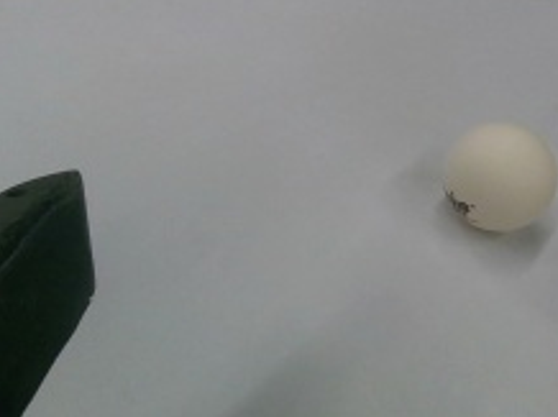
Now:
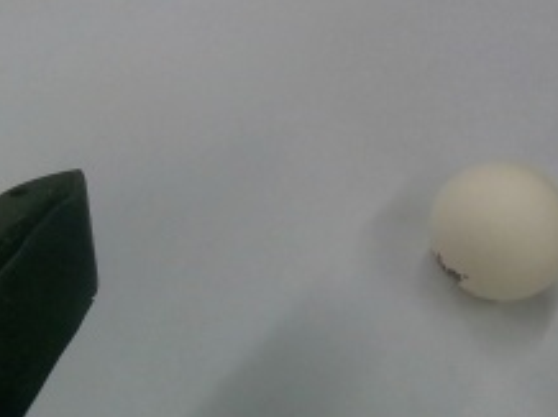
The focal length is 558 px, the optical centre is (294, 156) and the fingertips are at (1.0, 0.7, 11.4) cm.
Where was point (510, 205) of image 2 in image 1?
[509, 150]
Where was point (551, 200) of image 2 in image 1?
[542, 153]
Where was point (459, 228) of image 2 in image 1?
[468, 167]
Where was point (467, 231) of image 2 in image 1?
[474, 170]
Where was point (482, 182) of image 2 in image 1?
[486, 135]
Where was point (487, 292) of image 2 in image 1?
[490, 224]
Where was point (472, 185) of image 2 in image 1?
[478, 137]
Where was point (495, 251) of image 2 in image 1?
[496, 185]
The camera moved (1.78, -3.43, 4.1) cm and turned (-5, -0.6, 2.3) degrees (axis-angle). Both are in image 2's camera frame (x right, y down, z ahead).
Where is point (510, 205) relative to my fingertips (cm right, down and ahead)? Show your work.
Same point in image 1: (509, 150)
Lens distortion: small
Without the rotation = (509, 150) rotated by (5, 0.6, -2.3) degrees = (516, 92)
Disparity in y = 92 − 205 = -113 px
Pixels from centre = 92 − 156 = -64 px
Depth = (focal length × move down − pixels from centre × move ahead) / disparity = (558 × (-3.43) − (-64) × 4.1) / (-113) = (-1913.94 − (-262.4)) / (-113) = -1651.54 / (-113) = 14.6 cm
Right of the camera = (x − centre x) × depth / focal length = (510 − 294) × 14.6 / 558 = 5.7 cm
Down from the camera = (y − centre y) × depth / focal length = (205 − 156) × 14.6 / 558 = 1.3 cm
From the fingertips = (right, down, depth) − fingertips = (5.7, 1.3, 14.6) − (1.0, 0.7, 11.4) = (4.7, 0.6, 3.2) cm
Is that point where the fingertips would close? no
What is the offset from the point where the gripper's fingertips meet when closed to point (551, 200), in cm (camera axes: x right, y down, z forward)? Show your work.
Same point in image 1: (542, 153)
Lens distortion: small
Without the rotation = (542, 153) rotated by (5, 0.6, -2.3) degrees = (549, 94)
Disparity in y = 94 − 200 = -106 px
Pixels from centre = 94 − 156 = -62 px
Depth = (focal length × move down − pixels from centre × move ahead) / disparity = (558 × (-3.43) − (-62) × 4.1) / (-106) = (-1913.94 − (-254.2)) / (-106) = -1659.74 / (-106) = 15.7 cm
Right of the camera = (x − centre x) × depth / focal length = (551 − 294) × 15.7 / 558 = 7.2 cm
Down from the camera = (y − centre y) × depth / focal length = (200 − 156) × 15.7 / 558 = 1.2 cm
From the fingertips = (right, down, depth) − fingertips = (7.2, 1.2, 15.7) − (1.0, 0.7, 11.4) = (6.2, 0.5, 4.3) cm
Is that point where the fingertips would close? no
